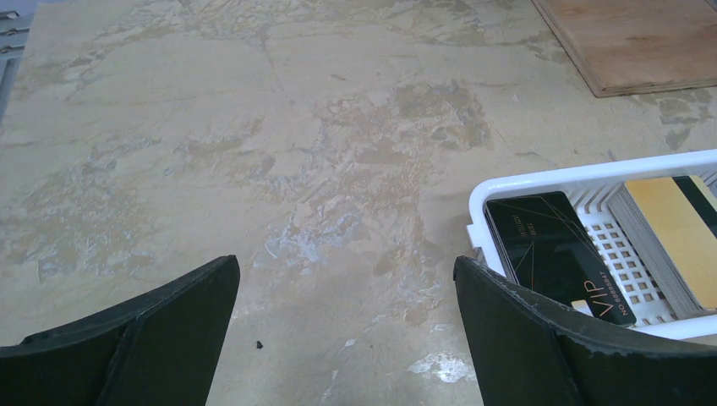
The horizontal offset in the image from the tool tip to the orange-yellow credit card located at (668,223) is 8 inches right.
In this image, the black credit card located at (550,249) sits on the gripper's right.
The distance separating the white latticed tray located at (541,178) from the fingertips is 6 inches.
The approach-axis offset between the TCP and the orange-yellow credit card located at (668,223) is 2 inches.
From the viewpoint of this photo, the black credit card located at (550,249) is 8 inches away.
